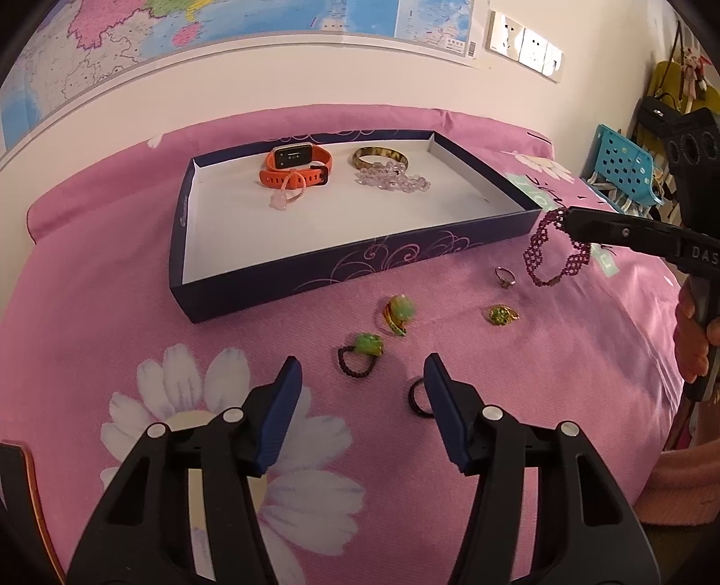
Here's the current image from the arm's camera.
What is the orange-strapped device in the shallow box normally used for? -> It is normally worn on the wrist to tell the time and track activity.
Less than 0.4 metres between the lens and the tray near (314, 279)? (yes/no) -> yes
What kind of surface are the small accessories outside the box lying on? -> They are lying on a pink cloth with large white flowers on it.
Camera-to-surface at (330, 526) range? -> ~0.084 metres
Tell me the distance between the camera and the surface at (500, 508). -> ~0.040 metres
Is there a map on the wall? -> Yes, part of a colourful map is on the wall.
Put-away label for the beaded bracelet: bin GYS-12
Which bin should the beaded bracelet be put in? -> The beaded bracelet should go in bin GYS-12.
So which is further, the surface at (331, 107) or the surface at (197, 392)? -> the surface at (331, 107)
